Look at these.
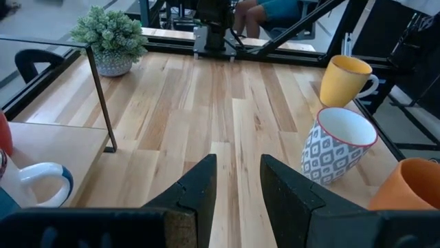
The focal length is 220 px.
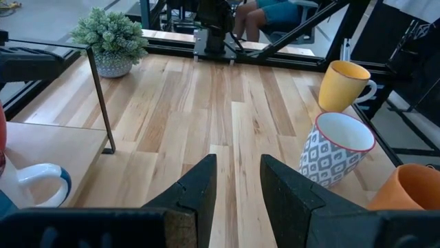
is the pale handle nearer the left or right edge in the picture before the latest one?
Left
